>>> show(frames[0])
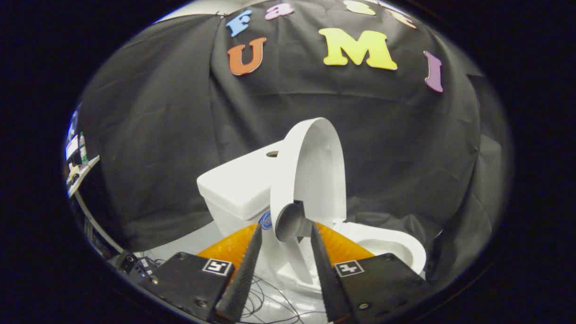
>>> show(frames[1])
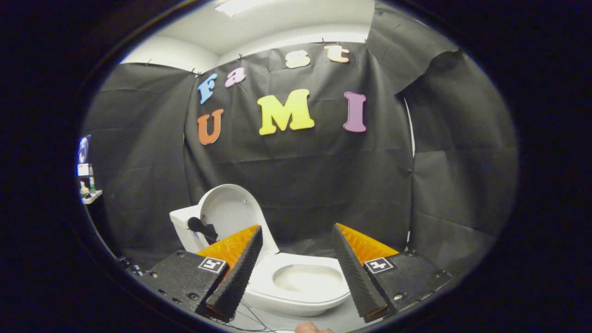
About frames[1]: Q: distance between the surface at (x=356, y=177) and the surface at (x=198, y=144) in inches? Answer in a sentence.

That's roughly 53.7 inches.

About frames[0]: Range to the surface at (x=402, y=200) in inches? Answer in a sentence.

The camera is 31.1 inches from the surface at (x=402, y=200).

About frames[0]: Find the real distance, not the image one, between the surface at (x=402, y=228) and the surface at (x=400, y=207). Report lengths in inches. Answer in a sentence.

It comes to 7.3 inches.

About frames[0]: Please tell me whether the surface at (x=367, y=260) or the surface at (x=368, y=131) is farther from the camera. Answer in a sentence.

I'd go with the surface at (x=368, y=131).

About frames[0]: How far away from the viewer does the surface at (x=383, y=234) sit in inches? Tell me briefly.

About 15.4 inches from the camera.

